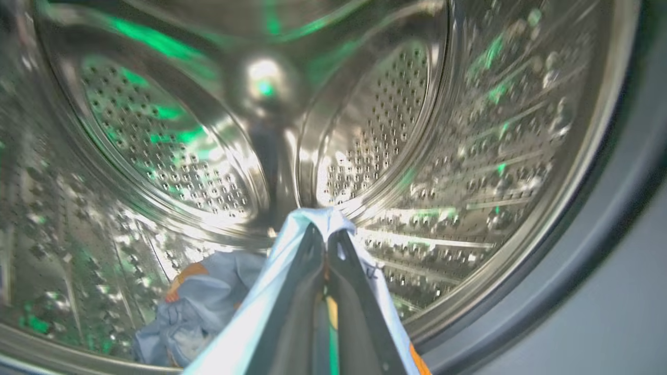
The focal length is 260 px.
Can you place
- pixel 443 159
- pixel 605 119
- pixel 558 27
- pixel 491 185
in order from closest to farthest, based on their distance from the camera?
pixel 605 119
pixel 558 27
pixel 491 185
pixel 443 159

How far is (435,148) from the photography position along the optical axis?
38.1 cm

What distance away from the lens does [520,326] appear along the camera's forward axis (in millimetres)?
140

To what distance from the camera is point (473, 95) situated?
31.3cm

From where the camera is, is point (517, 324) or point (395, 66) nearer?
point (517, 324)

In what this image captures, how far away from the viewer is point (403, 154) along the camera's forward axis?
40.9cm

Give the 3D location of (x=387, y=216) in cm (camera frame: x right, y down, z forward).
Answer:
(9.2, 6.0, 42.3)

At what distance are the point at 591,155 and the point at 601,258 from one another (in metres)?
0.05

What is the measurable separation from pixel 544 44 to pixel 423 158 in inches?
8.17

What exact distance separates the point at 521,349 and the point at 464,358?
0.04 metres

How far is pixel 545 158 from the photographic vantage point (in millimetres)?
218

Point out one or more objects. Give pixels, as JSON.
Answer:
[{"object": "clothes", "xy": [307, 222]}]

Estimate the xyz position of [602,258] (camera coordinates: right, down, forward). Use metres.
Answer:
(0.131, 0.038, 0.117)

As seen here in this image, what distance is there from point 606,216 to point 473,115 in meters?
0.23

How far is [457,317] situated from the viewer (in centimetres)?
16.8

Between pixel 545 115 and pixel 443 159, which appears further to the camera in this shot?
pixel 443 159

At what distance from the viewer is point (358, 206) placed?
0.45 meters

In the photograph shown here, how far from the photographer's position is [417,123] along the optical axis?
0.39 m
